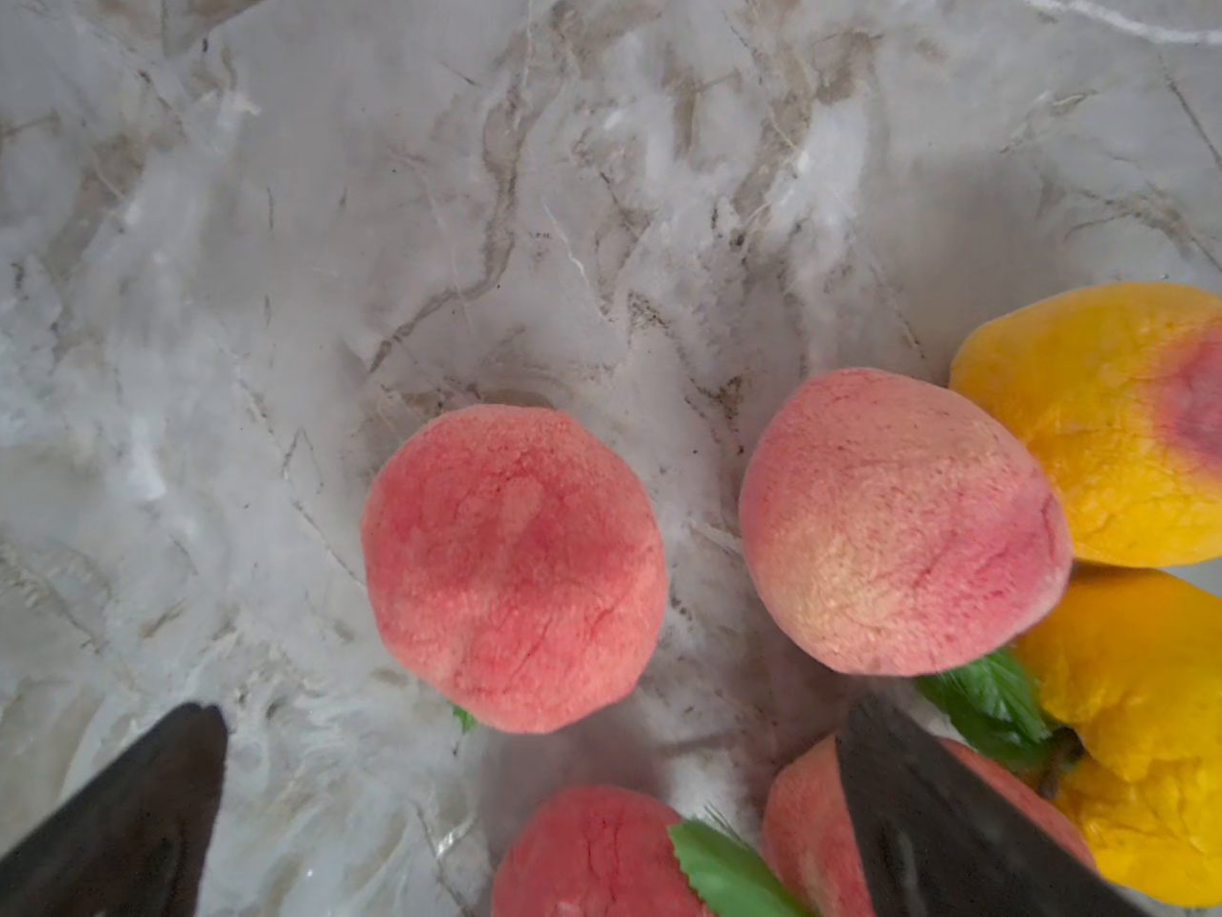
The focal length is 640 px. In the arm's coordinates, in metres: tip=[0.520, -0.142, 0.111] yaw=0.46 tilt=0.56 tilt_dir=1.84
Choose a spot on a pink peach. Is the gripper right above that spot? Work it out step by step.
Pink peach: pixel (515, 570)
Going straight down, the gripper lands at: (513, 656)
Offset right in the picture ≈ 0.000 m
Offset up in the picture ≈ 0.016 m
Picture right, in the arm's axes = (cos(yaw), sin(yaw)) = (cos(0.46), sin(0.46)) = (0.896, 0.444)
Picture up, in the arm's axes = (-sin(yaw), cos(yaw)) = (-0.444, 0.896)
Move = offset right × picture right + offset up × picture up = 0.000 × (0.896, 0.444) + 0.016 × (-0.444, 0.896) = (-0.007, 0.014) m
Target = tip + move = (0.520, -0.142) + (-0.007, 0.014) = (0.513, -0.128) m
Length of the move = √((-0.007)² + 0.014²) = 0.016 m
Lined up (within 0.02 m)? 0.016 < 0.02, so yes
